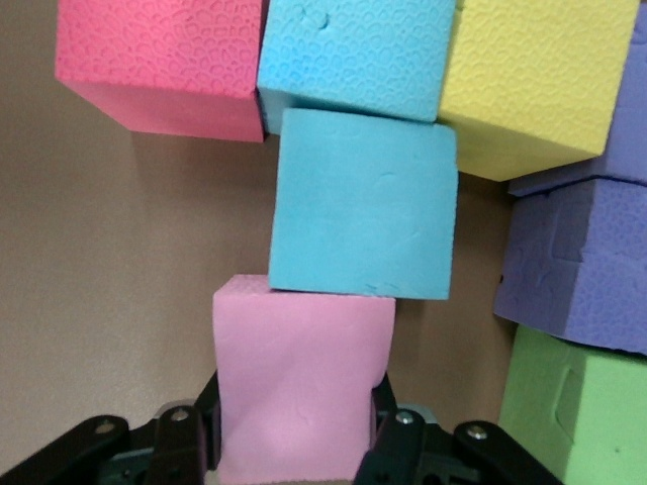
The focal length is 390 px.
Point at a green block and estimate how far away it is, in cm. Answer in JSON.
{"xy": [573, 408], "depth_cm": 14.1}
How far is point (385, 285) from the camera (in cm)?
12.8
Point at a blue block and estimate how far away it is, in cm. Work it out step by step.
Location: (365, 216)
Edges: (277, 198), (454, 212)
Apparent size = √((454 − 277)² + (212 − 198)²) = 178 px
Physical size ≈ 5.8 cm
Depth = focal length × physical size ÷ apparent size = 390 × 5.8 ÷ 178 = 12.7 cm
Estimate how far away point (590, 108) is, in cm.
12.8
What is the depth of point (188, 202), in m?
0.18
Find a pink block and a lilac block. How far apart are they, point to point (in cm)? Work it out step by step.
Pink block: at (301, 358), depth ≈ 12.7 cm
Lilac block: at (573, 283), depth ≈ 13.8 cm
Offset across the image ≈ 9.9 cm
Depth offset = 13.8 − 12.7 = 1.1 cm
Total distance = √(offset across the image² + depth offset²) = √(9.9² + 1.1²) = 10.0 cm
